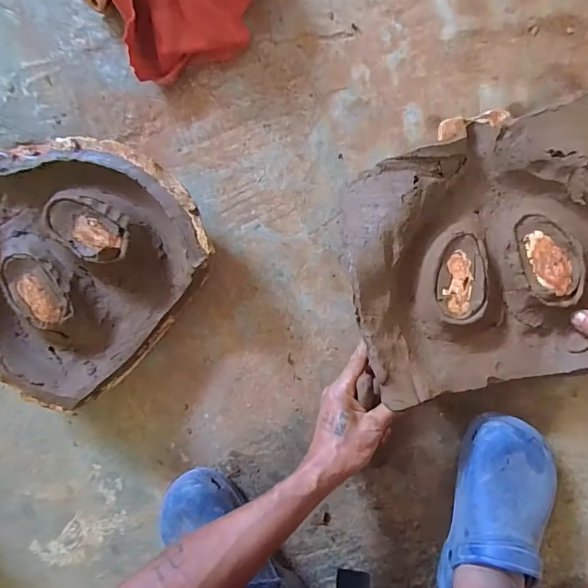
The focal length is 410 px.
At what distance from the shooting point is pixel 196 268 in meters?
0.437

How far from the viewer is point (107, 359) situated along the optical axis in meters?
0.479

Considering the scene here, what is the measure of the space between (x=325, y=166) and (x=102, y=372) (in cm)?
33.6

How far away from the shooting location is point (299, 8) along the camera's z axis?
0.466 meters

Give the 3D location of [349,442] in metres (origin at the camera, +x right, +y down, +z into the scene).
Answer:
(0.058, 0.152, 0.407)

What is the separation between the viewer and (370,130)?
46.8 centimetres

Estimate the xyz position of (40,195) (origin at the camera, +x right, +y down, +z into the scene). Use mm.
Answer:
(-258, -99, 467)

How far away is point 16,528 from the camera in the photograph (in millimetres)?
568

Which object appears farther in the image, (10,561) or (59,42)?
(10,561)

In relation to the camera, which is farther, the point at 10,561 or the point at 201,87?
the point at 10,561

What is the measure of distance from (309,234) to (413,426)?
0.263 meters

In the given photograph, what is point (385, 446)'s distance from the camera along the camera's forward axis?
19.45 inches

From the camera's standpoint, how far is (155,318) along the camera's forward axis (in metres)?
0.473

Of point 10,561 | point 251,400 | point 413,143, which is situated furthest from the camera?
point 10,561

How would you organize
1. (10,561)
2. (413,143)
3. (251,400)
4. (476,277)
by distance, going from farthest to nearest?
(10,561) > (251,400) > (413,143) > (476,277)

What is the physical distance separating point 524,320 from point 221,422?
37.2 centimetres

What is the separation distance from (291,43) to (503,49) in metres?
0.228

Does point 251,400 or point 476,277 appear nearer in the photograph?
point 476,277

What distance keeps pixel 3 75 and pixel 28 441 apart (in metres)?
0.422

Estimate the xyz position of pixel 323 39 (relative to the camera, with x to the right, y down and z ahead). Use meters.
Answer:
(0.035, -0.272, 0.467)

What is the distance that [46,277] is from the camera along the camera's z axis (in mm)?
461

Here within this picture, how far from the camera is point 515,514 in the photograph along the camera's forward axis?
1.359 ft

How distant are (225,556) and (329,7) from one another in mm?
554
